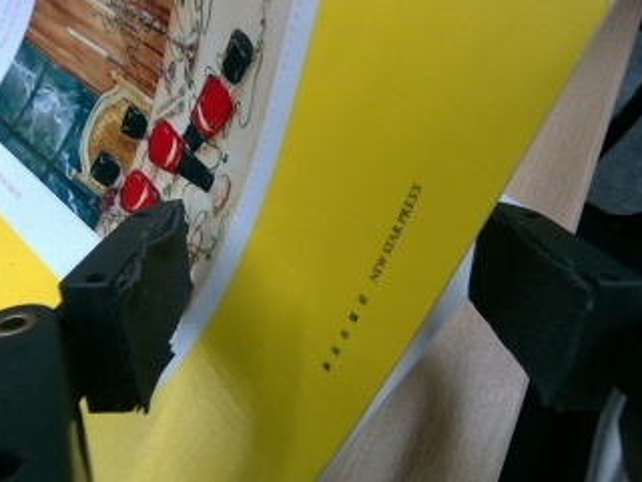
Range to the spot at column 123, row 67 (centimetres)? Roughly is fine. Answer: 12 centimetres
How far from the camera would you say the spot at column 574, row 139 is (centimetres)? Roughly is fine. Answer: 16 centimetres
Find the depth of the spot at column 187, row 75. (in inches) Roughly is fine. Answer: 4 inches
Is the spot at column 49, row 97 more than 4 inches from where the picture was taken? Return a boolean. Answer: True
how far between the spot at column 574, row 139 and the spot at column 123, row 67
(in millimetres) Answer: 153 millimetres
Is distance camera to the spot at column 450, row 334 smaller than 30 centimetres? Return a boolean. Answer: True
